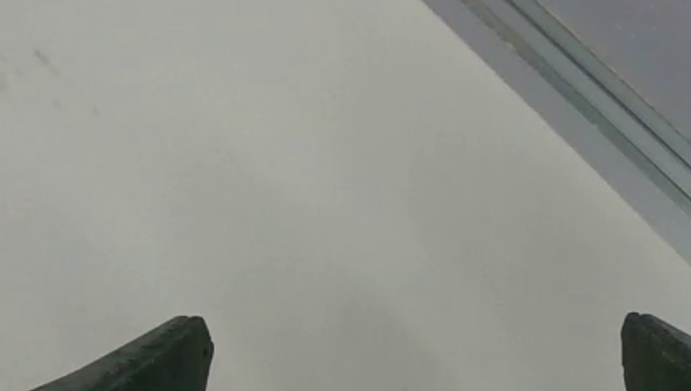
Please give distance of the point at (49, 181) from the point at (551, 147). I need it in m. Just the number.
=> 0.200
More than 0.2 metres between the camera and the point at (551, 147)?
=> Yes.
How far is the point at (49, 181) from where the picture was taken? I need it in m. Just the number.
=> 0.288
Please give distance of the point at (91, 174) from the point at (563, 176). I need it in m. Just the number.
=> 0.188
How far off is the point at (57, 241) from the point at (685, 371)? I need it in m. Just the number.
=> 0.231
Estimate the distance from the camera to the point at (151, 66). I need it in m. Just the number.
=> 0.315
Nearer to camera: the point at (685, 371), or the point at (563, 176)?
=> point at (685, 371)
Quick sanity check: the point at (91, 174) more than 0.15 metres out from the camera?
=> Yes.
